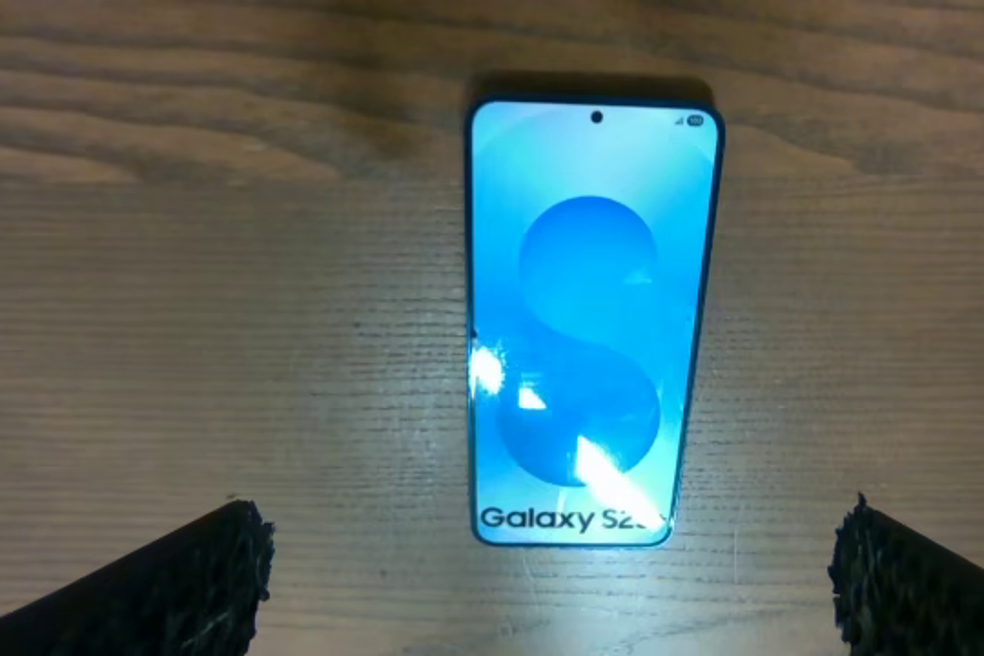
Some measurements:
**Question:** If the end effector wanted to touch the phone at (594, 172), how should it shift along each of its own axes? In mm, please. Roughly is fine. Leave out the unit. Use signs: + is left and down and forward.
**Answer:** (-12, -37, 105)

